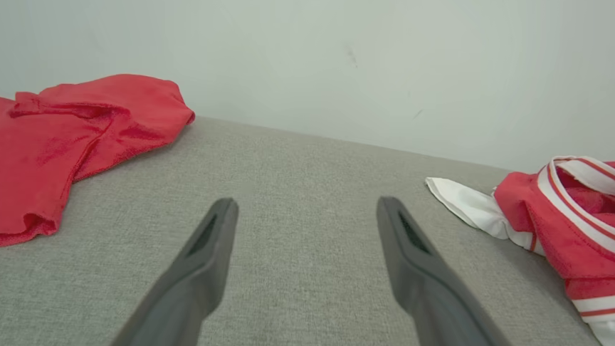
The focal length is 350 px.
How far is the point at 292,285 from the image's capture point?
0.711ft

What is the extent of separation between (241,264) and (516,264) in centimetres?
21.5

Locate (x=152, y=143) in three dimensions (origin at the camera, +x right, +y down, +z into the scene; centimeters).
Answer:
(-12.9, -2.5, 28.6)

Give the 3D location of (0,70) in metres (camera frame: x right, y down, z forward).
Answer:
(-0.494, -0.165, 0.523)

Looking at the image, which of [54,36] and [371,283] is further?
[54,36]

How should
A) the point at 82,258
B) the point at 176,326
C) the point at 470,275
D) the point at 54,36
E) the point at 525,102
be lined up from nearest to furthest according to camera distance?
the point at 176,326 < the point at 82,258 < the point at 470,275 < the point at 54,36 < the point at 525,102

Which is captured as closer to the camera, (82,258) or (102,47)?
(82,258)

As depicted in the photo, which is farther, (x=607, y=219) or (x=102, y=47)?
(x=102, y=47)

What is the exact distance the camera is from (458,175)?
1.338 feet

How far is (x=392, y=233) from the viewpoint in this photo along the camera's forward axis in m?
0.090

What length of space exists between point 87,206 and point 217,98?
1.243 ft

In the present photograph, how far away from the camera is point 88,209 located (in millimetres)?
230

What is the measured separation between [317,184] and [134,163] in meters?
0.156

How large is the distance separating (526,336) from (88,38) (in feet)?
2.089

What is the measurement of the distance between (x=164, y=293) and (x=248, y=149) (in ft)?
0.917

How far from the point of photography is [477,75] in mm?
606

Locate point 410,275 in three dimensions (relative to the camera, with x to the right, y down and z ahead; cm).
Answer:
(2.3, 2.3, 8.0)

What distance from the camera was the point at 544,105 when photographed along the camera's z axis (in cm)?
64.9

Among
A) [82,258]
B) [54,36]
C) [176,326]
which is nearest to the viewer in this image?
[176,326]

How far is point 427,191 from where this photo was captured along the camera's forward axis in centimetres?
35.0

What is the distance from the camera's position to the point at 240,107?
594 millimetres

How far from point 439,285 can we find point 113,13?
23.31 inches

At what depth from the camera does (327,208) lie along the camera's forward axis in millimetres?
286
